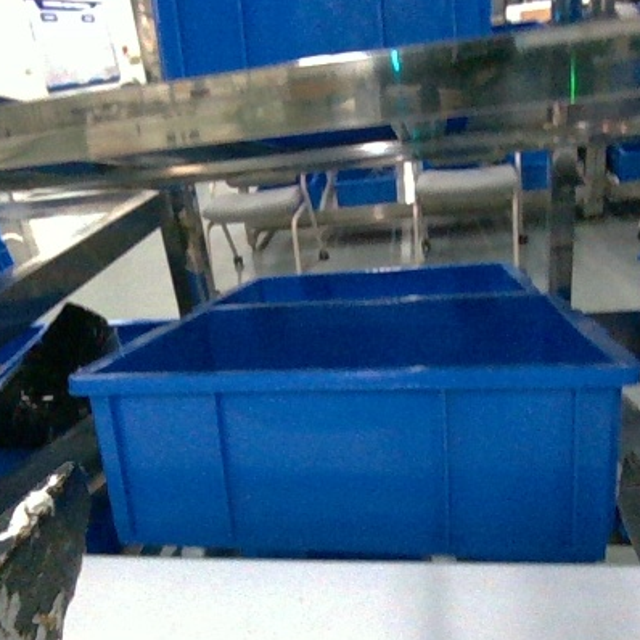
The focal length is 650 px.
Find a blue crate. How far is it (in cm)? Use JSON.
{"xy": [393, 426], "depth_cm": 52.6}
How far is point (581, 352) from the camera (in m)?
0.582
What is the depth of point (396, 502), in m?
0.547
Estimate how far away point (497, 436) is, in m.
0.512
